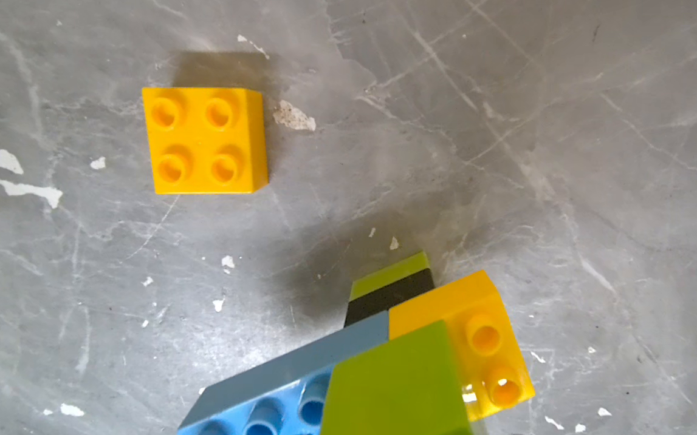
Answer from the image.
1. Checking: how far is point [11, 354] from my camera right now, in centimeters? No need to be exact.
18
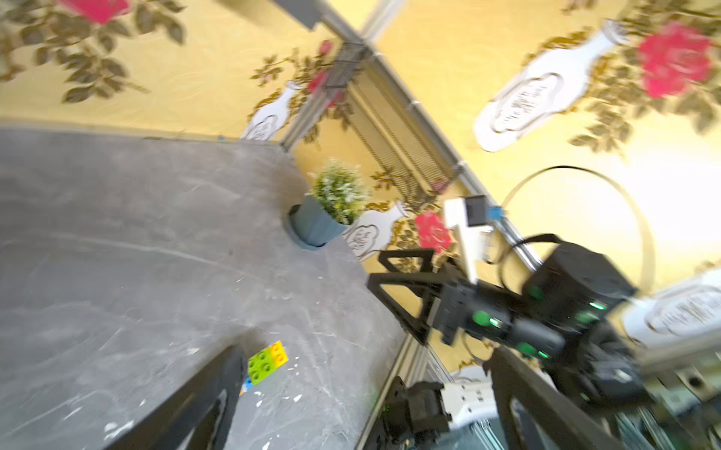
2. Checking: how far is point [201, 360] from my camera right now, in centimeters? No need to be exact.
37
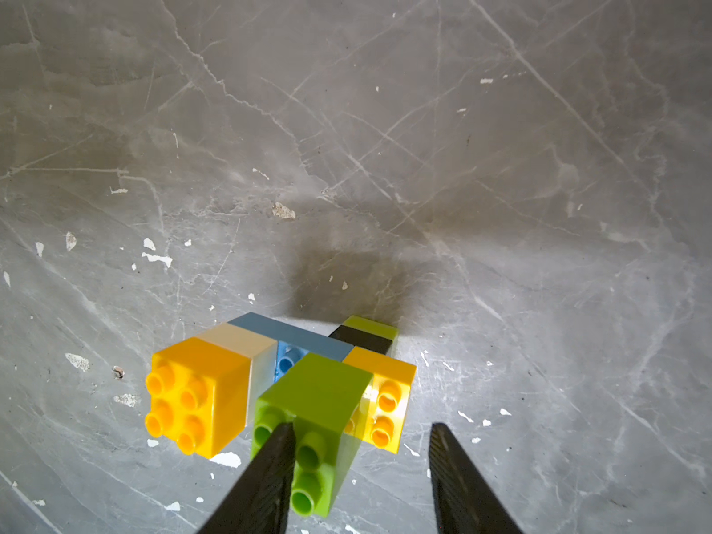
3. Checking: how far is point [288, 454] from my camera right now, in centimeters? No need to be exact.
9
